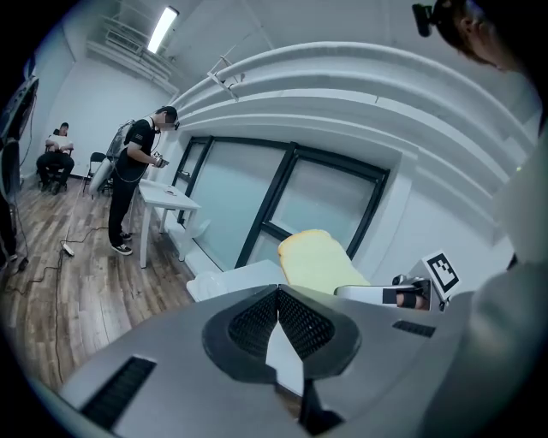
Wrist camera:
Can you tell how far the point at 318,151 is from the camera? [m] Roughly is fine. Tell me briefly. -> About 1.09 m from the camera.
Can you tell how far the point at 180,144 is from the camera? [m] Roughly is fine. Tell me briefly. -> About 2.18 m from the camera.
Can you tell how far the point at 160,237 is from the camera? [m] Roughly is fine. Tell me briefly. -> About 1.53 m from the camera.
Can you tell how far the point at 342,199 is from the camera? [m] Roughly is fine. Tell me briefly. -> About 1.02 m from the camera.
Can you tell how far the point at 281,281 is from the camera? [m] Roughly is fine. Tell me briefly. -> About 0.69 m from the camera.
